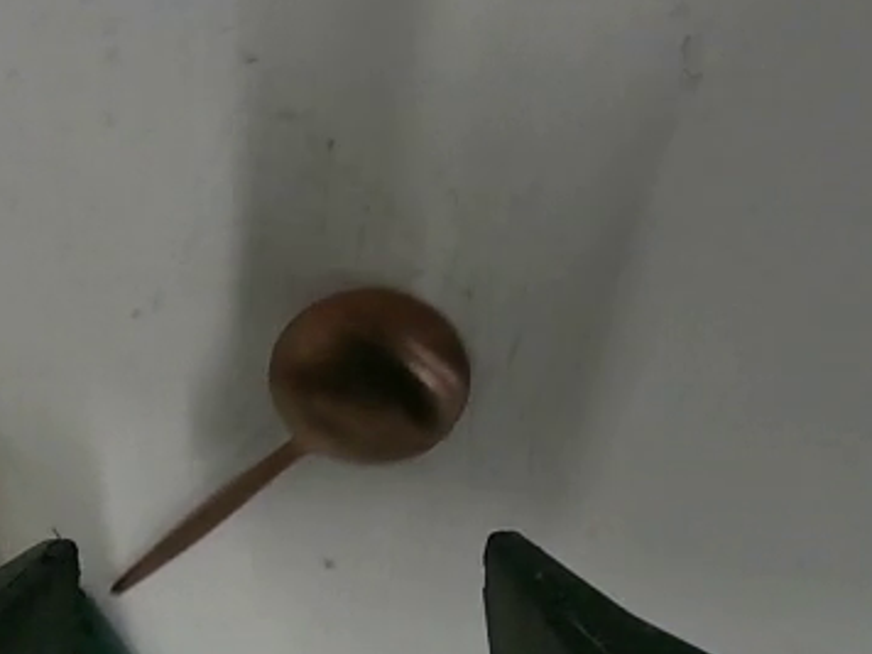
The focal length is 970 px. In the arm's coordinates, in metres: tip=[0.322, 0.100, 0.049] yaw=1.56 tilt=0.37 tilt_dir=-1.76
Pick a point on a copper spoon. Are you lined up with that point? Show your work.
Copper spoon: pixel (368, 371)
Spot straight below the gripper: (324, 466)
Offset right in the image ≈ 0.007 m
Offset up in the image ≈ 0.023 m
Image right, in the arm's axes = (cos(yaw), sin(yaw)) = (cos(1.56), sin(1.56)) = (0.011, 1.000)
Image up, in the arm's axes = (-sin(yaw), cos(yaw)) = (-1.000, 0.011)
Move = offset right * image right + offset up * image up = 0.007 * (0.011, 1.000) + 0.023 * (-1.000, 0.011) = (-0.023, 0.007) m
New position = tip + move = (0.322, 0.100) + (-0.023, 0.007) = (0.299, 0.107) m
Length of the move = sqrt((-0.023)^2 + 0.007^2) = 0.024 m
Lined up (within 0.02 m)? 0.024 >= 0.02, so no
